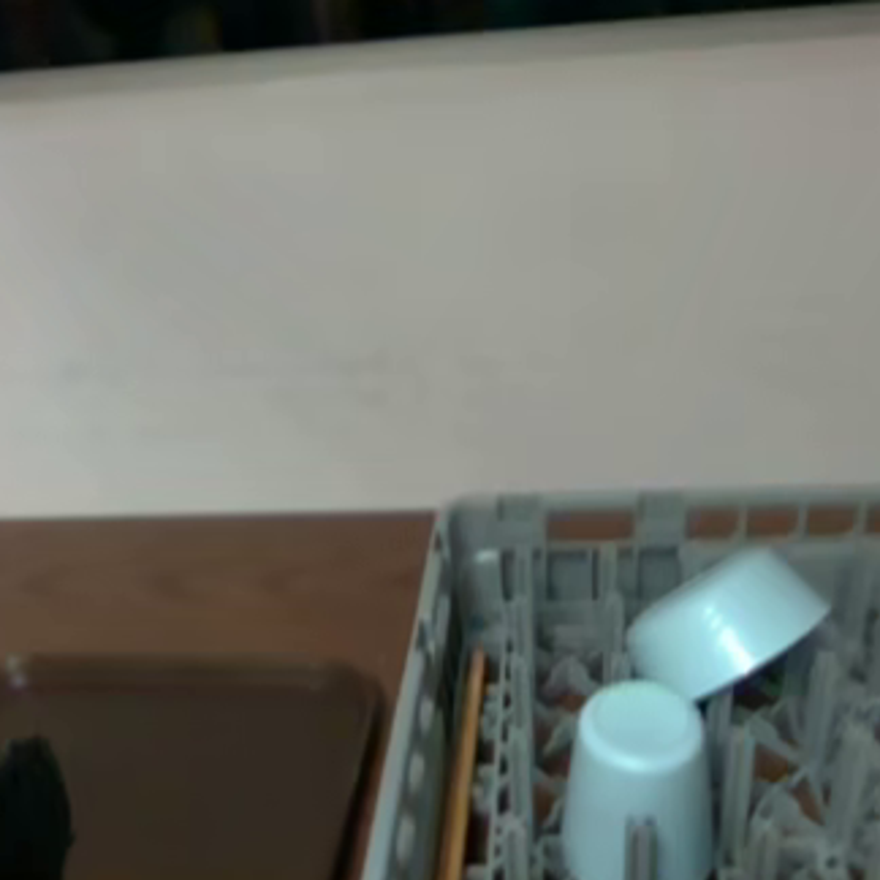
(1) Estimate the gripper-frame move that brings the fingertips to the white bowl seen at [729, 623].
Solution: 129mm right, 184mm down, 315mm forward
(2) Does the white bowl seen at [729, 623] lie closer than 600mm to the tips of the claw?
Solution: yes
